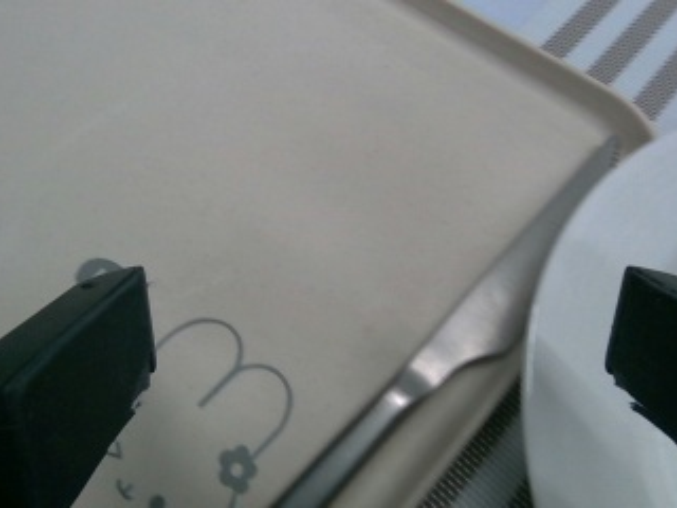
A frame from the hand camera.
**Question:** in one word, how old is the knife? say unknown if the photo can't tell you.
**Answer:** unknown

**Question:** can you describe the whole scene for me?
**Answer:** a metal knife lies along the edge of a cream tray that has grey line drawings on it, including a little flower. a round white object sits at the right, and there's a striped surface underneath. two dark gripper fingers poke in from the left and right sides.

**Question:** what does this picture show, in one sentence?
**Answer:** it's a close-up of a cream tray with a metal knife on it and part of a round white object beside it, seen between two dark gripper fingers.

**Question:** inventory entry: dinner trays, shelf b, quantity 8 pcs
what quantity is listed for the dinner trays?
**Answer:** the listed quantity is 8 pcs.

**Question:** What is the true 3D distance from the spot at pixel (11, 248) to the point near (673, 242)? Answer in a sentence.
**Answer:** The spot at pixel (11, 248) and the point near (673, 242) are 0.215 m apart.

